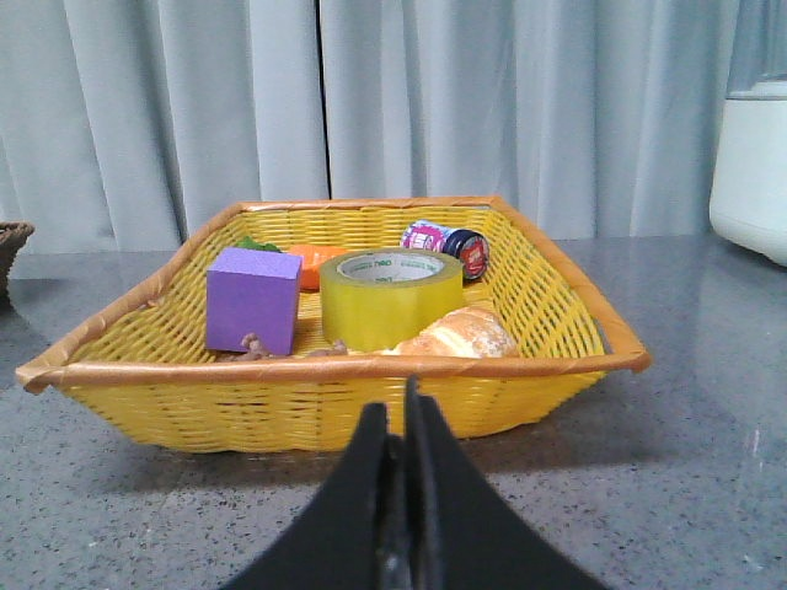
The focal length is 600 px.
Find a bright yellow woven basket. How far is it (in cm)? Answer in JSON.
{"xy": [332, 400], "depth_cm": 28.0}
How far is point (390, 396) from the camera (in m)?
0.281
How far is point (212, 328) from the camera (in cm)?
42.2
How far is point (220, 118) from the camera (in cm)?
74.7
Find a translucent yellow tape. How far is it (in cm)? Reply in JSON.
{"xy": [394, 299], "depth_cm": 41.3}
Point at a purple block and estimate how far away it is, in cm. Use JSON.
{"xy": [255, 301], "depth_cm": 41.8}
